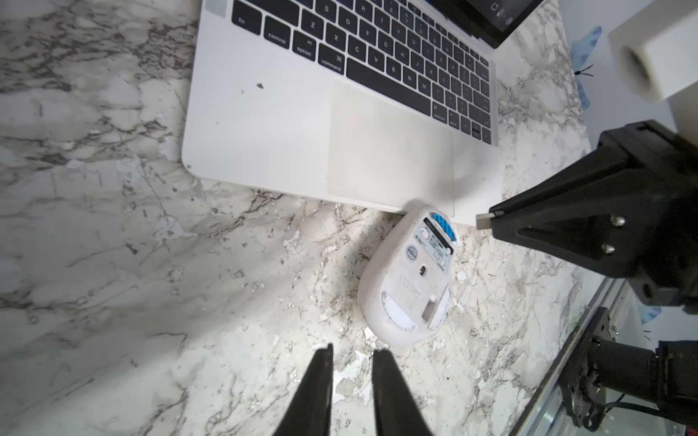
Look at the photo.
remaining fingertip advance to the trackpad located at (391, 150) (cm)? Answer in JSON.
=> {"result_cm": 15.2}
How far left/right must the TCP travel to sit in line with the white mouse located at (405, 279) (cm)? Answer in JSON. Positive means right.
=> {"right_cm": 3.7}
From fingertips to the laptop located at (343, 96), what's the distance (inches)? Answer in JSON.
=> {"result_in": 6.8}
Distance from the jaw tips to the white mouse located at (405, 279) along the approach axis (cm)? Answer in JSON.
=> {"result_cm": 7.1}
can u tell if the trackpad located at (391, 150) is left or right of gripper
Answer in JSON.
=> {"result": "right"}
